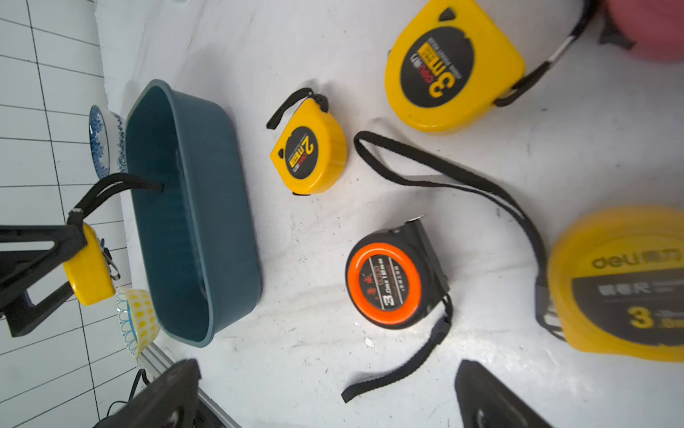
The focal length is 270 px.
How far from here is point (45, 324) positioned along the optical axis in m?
0.498

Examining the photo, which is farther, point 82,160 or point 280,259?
point 82,160

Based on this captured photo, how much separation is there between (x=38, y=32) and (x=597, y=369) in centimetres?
90.1

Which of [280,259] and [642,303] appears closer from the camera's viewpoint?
[642,303]

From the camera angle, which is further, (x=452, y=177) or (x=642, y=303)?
(x=452, y=177)

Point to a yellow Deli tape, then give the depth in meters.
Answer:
[636, 285], 0.104 meters

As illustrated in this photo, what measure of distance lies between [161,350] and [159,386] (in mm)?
583

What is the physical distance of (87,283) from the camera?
0.188 meters

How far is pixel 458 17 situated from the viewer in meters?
0.131

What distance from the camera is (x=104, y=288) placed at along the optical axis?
7.58 inches

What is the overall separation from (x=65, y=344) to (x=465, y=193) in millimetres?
787

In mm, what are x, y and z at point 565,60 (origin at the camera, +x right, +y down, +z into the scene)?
(101, -65, 130)

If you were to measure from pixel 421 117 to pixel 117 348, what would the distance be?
799 millimetres

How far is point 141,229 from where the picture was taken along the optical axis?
318 millimetres

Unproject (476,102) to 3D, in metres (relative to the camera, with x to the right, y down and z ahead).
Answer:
(0.062, -0.048, 0.130)

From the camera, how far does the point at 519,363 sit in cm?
15.1

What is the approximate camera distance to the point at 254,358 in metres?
0.310

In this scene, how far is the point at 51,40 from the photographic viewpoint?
51.8 centimetres

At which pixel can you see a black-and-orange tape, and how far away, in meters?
[394, 273], 0.153 meters
